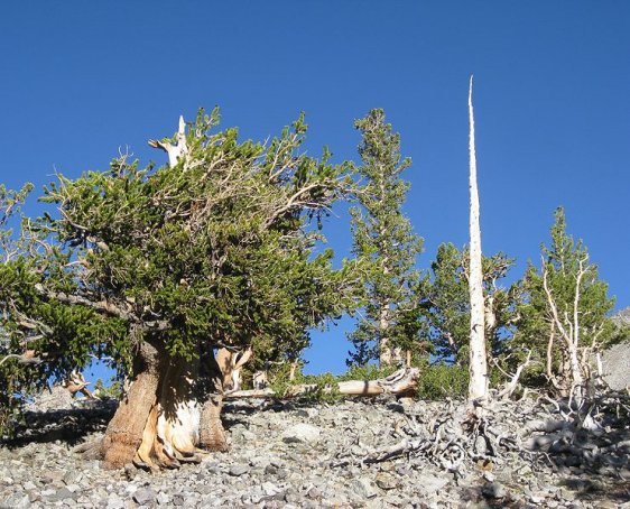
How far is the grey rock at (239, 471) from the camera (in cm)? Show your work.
Edge pixels: (228, 470), (248, 470)
True size ≈ 37.9 cm
Apparent size = 248 - 228 = 20 px
Focal length ≈ 640 px
Depth = focal length × true size / apparent size = 640 × 37.9 / 20 = 1212.8 cm
